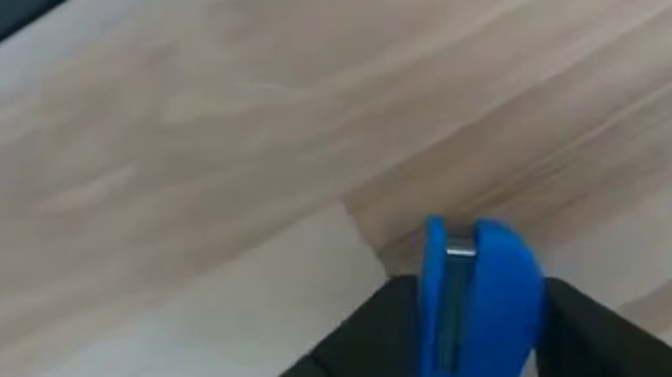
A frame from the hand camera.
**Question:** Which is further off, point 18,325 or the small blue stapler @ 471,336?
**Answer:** Point 18,325.

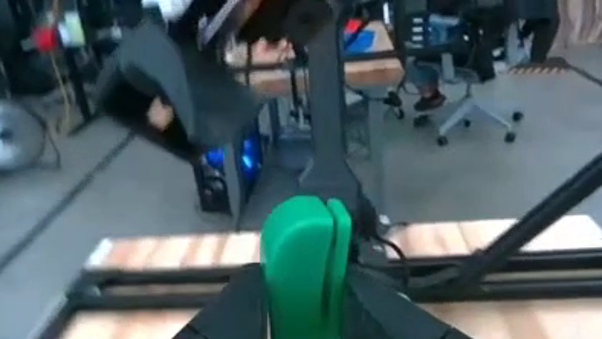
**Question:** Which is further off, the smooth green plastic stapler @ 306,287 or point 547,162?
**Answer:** Point 547,162.

